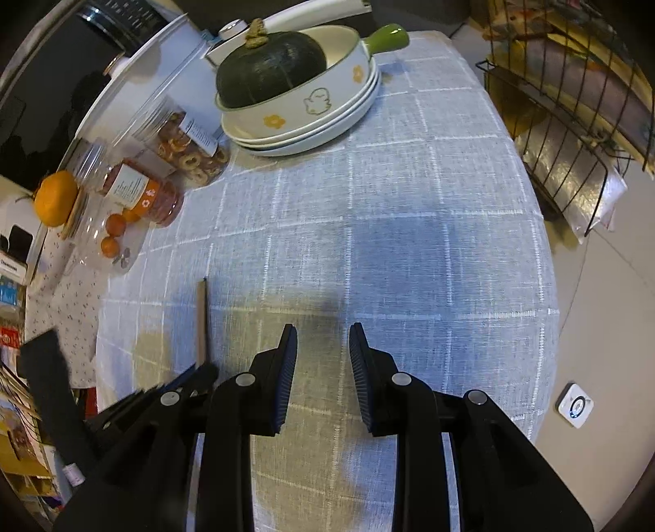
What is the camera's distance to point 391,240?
174mm

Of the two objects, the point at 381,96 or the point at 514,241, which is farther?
the point at 381,96

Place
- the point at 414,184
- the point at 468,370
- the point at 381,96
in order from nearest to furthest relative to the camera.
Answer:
the point at 468,370
the point at 414,184
the point at 381,96

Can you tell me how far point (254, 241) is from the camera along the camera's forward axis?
21.9 centimetres

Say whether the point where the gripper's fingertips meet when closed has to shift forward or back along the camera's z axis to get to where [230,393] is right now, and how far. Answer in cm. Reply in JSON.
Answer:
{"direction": "back", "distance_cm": 6.0}

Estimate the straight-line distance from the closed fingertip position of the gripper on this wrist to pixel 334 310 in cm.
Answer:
4.8

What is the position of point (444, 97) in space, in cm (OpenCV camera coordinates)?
(12.0, -17.2, 18.4)

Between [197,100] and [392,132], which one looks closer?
[392,132]

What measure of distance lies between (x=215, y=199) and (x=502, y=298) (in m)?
0.283

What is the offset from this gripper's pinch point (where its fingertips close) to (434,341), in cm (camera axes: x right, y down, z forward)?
(7.0, 0.9, 1.7)

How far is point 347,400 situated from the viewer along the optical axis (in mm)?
156

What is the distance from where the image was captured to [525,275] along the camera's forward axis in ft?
0.431

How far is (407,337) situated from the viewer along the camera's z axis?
154 millimetres

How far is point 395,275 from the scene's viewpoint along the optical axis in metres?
0.166

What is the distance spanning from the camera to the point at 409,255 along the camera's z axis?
0.166 metres

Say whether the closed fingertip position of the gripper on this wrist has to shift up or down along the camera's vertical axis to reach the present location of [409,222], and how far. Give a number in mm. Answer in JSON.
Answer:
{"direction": "up", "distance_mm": 72}

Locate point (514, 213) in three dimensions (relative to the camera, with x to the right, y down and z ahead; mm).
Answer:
(140, -42, 142)

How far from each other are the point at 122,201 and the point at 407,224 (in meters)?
0.297

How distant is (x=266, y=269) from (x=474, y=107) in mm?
248

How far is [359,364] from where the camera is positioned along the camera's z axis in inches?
3.64

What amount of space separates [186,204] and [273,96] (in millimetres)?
185

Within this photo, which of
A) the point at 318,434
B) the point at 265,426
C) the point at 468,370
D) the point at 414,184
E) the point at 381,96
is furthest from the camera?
the point at 381,96

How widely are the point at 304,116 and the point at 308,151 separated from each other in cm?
5.3

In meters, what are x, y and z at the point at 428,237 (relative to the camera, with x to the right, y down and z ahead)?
(0.073, -0.023, 0.164)

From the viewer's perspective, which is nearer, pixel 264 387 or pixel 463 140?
pixel 264 387

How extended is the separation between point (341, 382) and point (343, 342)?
1.12 inches

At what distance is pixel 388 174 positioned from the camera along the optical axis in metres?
0.187
